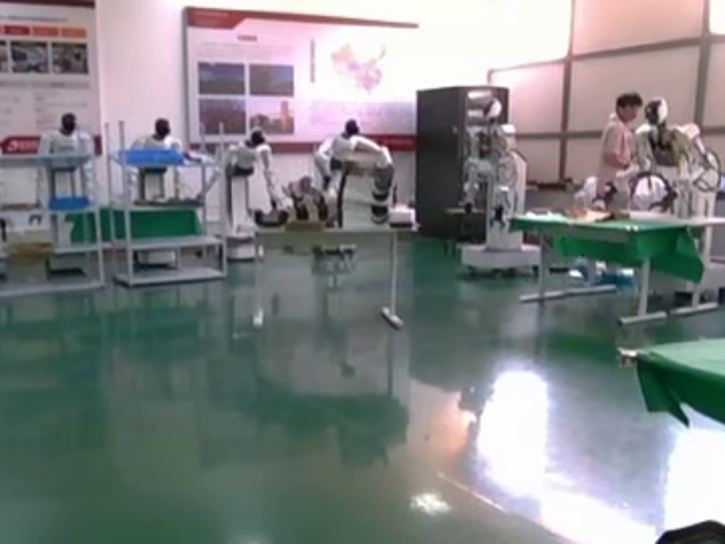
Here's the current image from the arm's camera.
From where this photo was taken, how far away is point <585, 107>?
7.92 m
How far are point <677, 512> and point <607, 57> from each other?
5.87 m
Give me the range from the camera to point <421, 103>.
8.14 m
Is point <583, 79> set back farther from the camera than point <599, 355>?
Yes
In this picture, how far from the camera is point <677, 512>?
2.67 m
